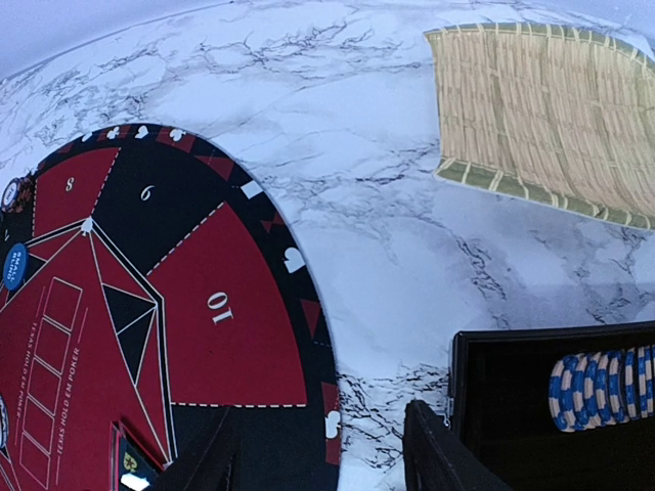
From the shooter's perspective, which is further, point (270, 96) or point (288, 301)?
point (270, 96)

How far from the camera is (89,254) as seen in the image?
24.4 centimetres

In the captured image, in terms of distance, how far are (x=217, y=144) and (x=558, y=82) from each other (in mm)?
260

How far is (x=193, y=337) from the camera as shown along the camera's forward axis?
0.670 feet

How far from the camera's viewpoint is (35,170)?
1.002ft

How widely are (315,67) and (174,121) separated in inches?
4.99

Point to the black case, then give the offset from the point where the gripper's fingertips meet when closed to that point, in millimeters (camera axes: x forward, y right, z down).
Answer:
(491, 408), offset (43, 78, 24)

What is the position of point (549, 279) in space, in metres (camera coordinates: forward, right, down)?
(0.175, 0.133, 0.021)

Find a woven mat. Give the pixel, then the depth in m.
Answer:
(542,112), 0.197 m

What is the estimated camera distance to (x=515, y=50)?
202 mm

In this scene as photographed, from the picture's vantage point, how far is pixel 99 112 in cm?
30.8

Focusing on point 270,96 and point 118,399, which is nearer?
point 118,399

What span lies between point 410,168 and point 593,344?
149 mm

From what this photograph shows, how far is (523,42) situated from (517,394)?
23.3cm

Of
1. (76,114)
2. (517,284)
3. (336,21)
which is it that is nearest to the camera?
(517,284)

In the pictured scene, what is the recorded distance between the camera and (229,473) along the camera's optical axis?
8.0 centimetres

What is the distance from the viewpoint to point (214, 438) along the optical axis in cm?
7.3

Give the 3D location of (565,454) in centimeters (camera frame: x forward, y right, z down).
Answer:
(12.4, 12.3, 10.5)

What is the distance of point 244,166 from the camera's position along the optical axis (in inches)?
9.37
